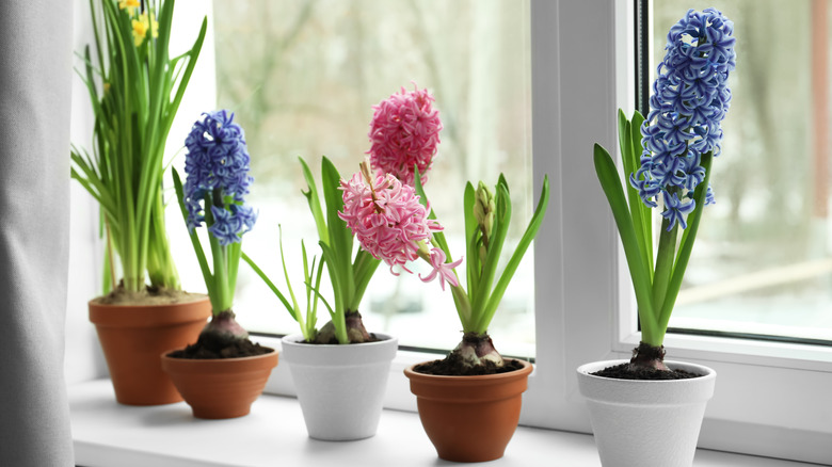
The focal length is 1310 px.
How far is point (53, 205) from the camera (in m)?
1.124
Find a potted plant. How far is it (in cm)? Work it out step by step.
Position in the image: (413, 234)
Edges: (394, 96), (496, 457)
Size in the image = √((496 - 394)² + (457 - 96)²) = 375 px
Physical size ≈ 32.6 cm
Depth = focal length · physical size / size in the image = 1310 · 32.6 / 375 = 113.9 cm
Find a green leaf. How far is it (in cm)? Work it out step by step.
Position in the image: (685, 244)
Edges: (664, 329), (710, 153)
Size in the image = √((710 - 664)² + (329 - 153)²) = 182 px
Physical size ≈ 14.7 cm
Depth = focal length · physical size / size in the image = 1310 · 14.7 / 182 = 105.8 cm
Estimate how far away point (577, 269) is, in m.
1.228
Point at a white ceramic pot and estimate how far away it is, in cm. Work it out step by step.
Position in the image: (340, 385)
Edges: (299, 334), (374, 433)
Size in the image = √((374 - 299)² + (433 - 334)²) = 124 px
Physical size ≈ 11.8 cm
Depth = focal length · physical size / size in the image = 1310 · 11.8 / 124 = 124.7 cm
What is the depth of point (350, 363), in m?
1.215
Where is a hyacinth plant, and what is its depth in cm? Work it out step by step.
Position in the image: (671, 168)
Edges: (633, 370), (703, 12)
Size in the image = √((703 - 633)² + (370 - 12)²) = 365 px
Physical size ≈ 28.7 cm
Depth = focal length · physical size / size in the image = 1310 · 28.7 / 365 = 103.0 cm
